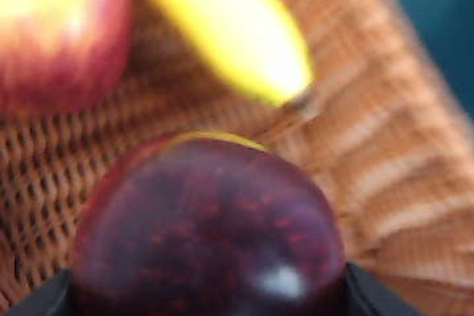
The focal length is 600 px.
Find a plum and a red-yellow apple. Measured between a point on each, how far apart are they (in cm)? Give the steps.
Plum: pixel (207, 257), depth ≈ 9.8 cm
Red-yellow apple: pixel (29, 13), depth ≈ 19.0 cm
Gap in the image plane ≈ 8.2 cm
Depth gap = 19.0 − 9.8 = 9.2 cm
Total distance = √(gap in the image plane² + depth gap²) = √(8.2² + 9.2²) = 12.3 cm
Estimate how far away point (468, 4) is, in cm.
28.5
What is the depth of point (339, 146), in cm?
23.8
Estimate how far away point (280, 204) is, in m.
0.104
